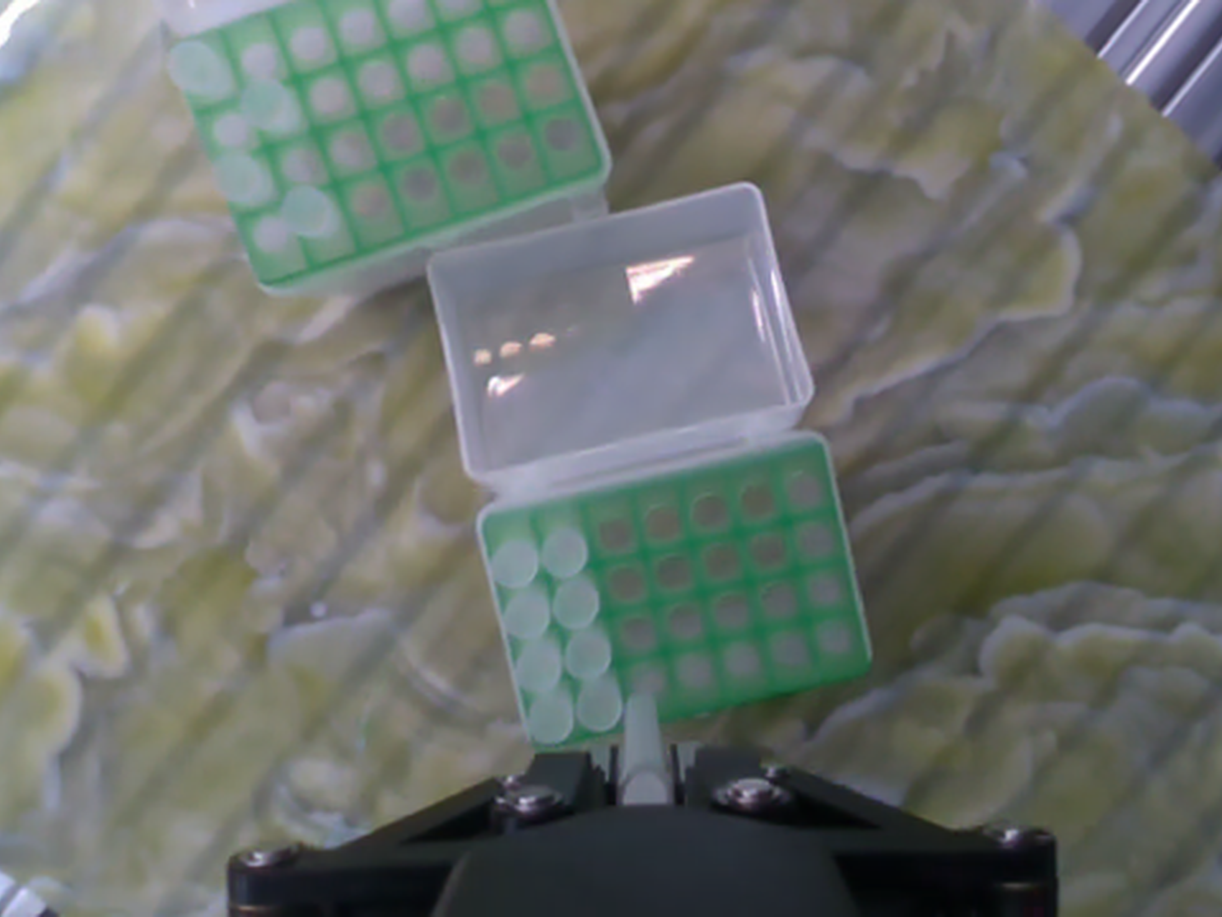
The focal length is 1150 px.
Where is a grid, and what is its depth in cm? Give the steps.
Location: (393, 115)
Edge pixels: (217, 174), (569, 48)
Span in pixels = sqrt((569 - 217)^2 + (174 - 48)^2) = 374 px
Actual span: about 12.0 cm
Depth = focal length * actual span / span in pixels = 1150 * 12.0 / 374 = 36.9 cm
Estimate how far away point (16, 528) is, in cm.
51.6
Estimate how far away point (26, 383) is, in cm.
51.0
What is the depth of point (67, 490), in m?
0.515
